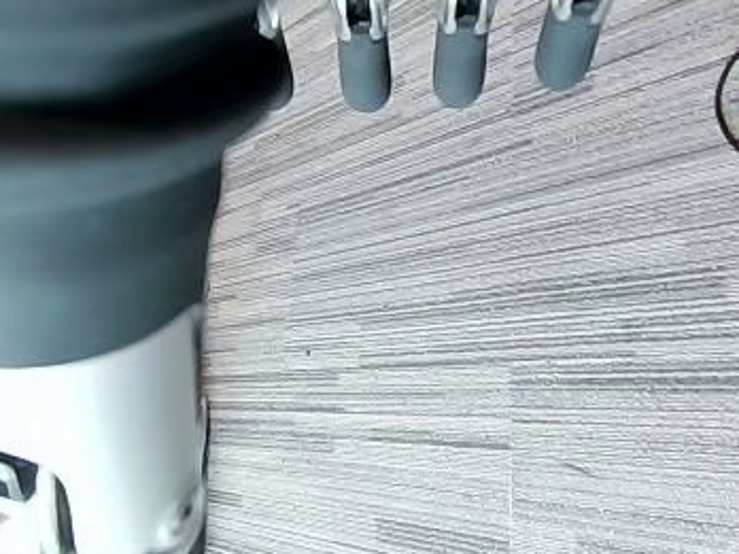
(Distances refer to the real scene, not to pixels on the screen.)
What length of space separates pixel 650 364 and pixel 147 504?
27.28 inches

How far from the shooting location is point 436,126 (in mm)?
967

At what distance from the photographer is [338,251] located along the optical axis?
1.064 m

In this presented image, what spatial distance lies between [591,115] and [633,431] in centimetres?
35.7

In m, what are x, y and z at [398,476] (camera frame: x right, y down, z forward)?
(0.035, 0.258, 0.900)

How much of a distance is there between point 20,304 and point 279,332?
3.567 ft

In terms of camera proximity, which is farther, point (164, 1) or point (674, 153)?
point (674, 153)

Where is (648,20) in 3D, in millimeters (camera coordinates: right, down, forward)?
(314, -292, 767)

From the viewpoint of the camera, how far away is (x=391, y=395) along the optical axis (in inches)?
36.77

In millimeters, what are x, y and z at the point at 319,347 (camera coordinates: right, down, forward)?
(-79, 108, 1055)

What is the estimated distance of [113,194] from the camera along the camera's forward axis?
0.053 m

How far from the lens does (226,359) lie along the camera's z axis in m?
1.226

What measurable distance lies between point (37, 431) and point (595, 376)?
730 millimetres

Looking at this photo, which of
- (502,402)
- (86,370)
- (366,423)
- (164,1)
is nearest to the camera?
(164,1)

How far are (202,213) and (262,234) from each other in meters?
1.175

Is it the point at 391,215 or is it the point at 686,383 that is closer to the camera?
the point at 686,383

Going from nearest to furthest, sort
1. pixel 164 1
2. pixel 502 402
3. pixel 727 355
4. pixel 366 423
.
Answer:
pixel 164 1 < pixel 727 355 < pixel 502 402 < pixel 366 423

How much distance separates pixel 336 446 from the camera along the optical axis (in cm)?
98.7

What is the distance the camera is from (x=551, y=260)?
0.802 metres

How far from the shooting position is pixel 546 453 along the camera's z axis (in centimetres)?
76.6

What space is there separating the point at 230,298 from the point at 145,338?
121.6 cm

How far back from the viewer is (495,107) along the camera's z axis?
2.943 feet
